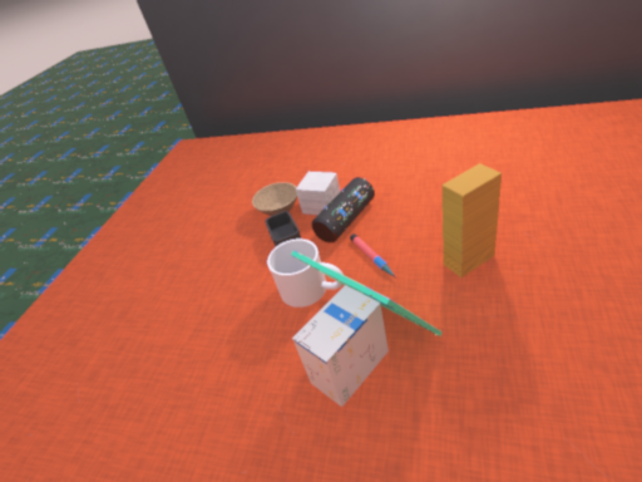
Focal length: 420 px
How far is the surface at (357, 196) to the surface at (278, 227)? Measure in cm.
16.0
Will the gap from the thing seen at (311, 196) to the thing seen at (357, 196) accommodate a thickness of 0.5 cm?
Yes.
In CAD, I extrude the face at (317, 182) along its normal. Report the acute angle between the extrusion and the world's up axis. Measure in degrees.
0
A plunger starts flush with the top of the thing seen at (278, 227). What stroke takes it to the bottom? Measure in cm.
2.7
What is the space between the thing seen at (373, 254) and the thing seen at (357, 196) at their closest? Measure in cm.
1.4
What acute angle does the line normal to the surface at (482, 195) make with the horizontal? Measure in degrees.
0
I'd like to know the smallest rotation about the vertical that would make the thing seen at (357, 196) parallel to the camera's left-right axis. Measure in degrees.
55
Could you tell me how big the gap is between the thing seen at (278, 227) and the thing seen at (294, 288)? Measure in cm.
5.9
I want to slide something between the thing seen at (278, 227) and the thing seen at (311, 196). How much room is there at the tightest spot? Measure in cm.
3.3
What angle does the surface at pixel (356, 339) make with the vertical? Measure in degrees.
1
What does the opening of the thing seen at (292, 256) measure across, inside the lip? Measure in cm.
7.0
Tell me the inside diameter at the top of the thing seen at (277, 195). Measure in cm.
8.4
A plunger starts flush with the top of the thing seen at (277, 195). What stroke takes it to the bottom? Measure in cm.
3.1
